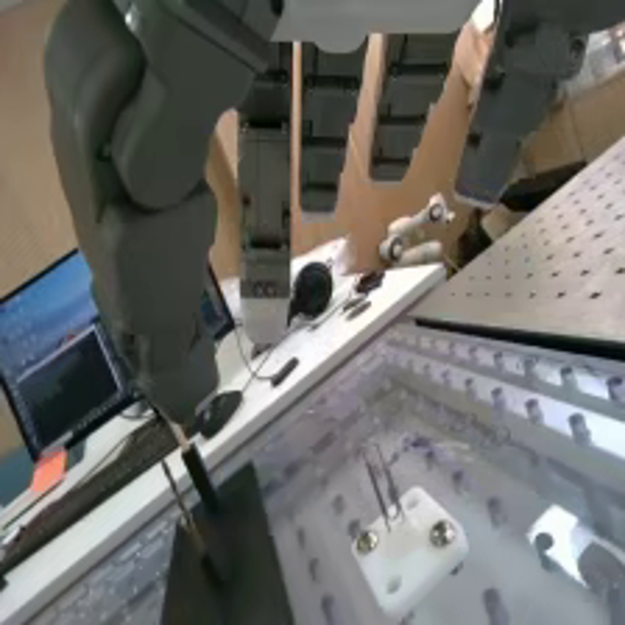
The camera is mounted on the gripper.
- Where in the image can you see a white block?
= 411,548
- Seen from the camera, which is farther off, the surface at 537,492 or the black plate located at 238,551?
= black plate located at 238,551
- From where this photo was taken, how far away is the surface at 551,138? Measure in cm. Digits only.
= 271.1
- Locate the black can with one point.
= no black can in this image
